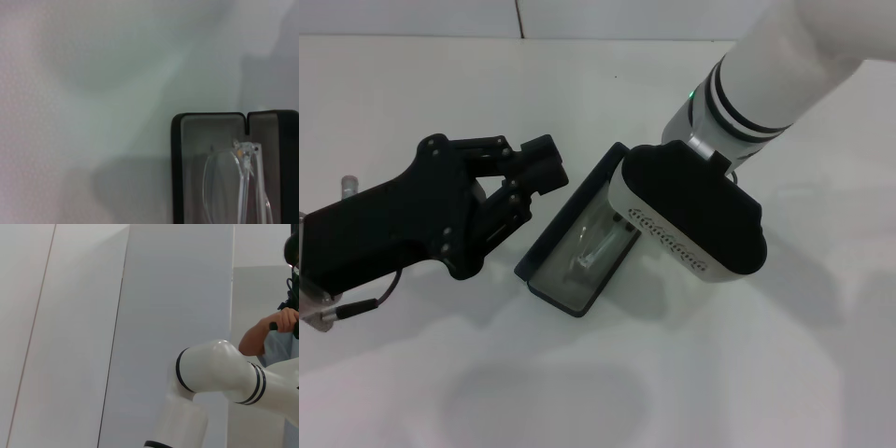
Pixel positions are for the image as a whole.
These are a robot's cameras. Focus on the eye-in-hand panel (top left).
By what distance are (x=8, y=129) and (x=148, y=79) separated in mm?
108

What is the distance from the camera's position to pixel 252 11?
0.903 feet

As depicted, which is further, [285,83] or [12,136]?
[285,83]

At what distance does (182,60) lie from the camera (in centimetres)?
24.3

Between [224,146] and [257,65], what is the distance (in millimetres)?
90

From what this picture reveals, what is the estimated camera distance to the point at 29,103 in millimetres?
196

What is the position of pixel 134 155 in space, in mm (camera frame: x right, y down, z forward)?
(-15, 34, 224)

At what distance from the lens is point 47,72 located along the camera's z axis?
202 millimetres

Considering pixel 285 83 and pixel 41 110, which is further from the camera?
pixel 285 83

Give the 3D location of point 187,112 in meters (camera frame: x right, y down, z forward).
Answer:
(0.030, 0.000, 0.243)

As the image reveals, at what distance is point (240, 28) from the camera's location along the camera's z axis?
0.882 feet

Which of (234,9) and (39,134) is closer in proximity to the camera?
(39,134)

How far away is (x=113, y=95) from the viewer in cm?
21.9

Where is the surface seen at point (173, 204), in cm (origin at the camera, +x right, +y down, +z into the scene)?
(1.7, 7.6, 23.4)

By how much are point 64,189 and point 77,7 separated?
5.22 inches

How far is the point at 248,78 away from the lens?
27.1 cm

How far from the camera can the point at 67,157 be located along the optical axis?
20.5 cm

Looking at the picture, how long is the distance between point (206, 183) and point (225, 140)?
0.04m

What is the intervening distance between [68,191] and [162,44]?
13.6 cm

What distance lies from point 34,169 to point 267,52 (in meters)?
0.23

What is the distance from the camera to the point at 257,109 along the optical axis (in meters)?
0.27
